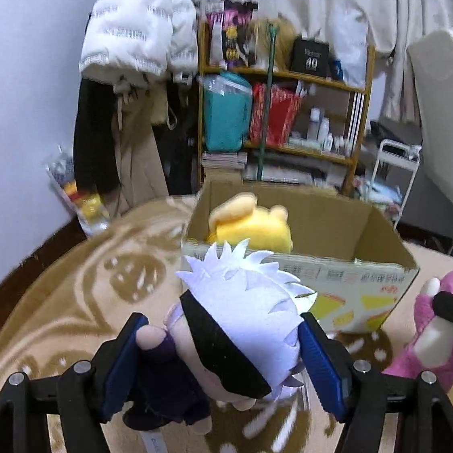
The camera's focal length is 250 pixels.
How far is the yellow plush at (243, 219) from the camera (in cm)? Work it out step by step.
Real size ≈ 6.6 cm
Edges: (209, 215), (288, 226)
Size in the image = sqrt((288 - 209)^2 + (226 - 215)^2) = 80 px
Distance = focal length * real size / size in the image = 250 * 6.6 / 80 = 20.6 cm
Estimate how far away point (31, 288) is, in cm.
37.2
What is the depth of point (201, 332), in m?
0.10
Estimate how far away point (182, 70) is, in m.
0.73
